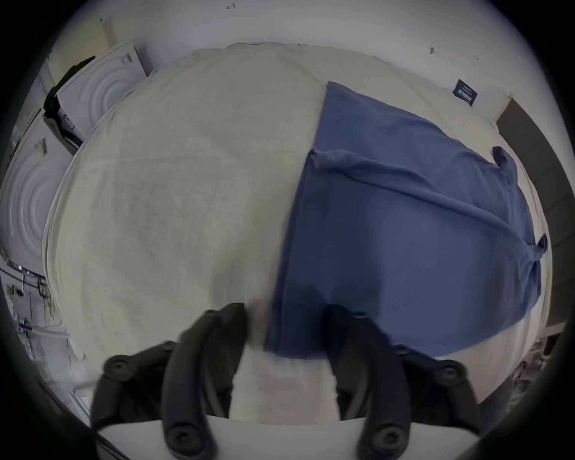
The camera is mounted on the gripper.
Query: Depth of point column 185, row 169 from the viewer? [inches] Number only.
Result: 5.6
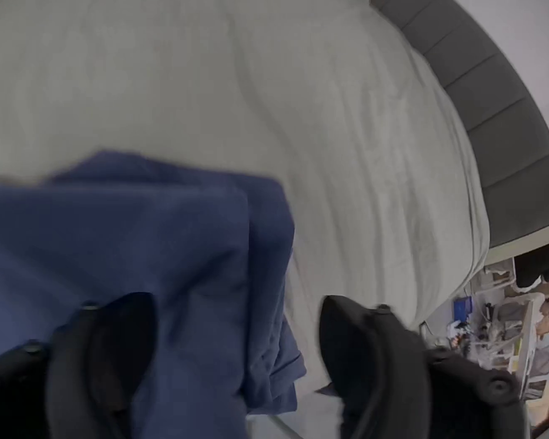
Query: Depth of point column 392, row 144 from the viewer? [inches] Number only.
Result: 12.5
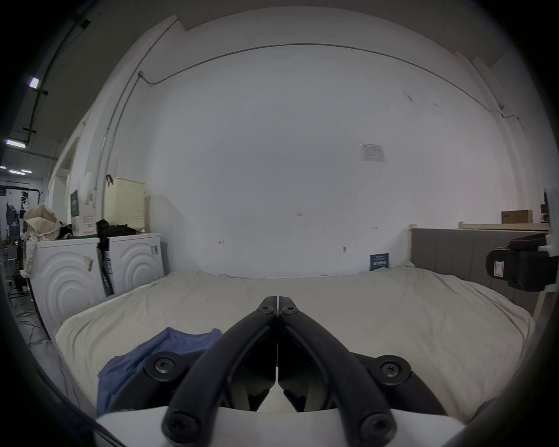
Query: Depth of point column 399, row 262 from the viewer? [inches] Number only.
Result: 44.9
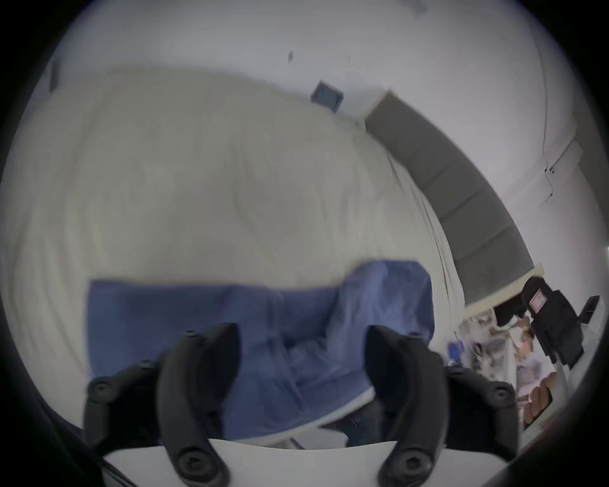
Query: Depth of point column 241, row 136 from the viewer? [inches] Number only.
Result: 11.8
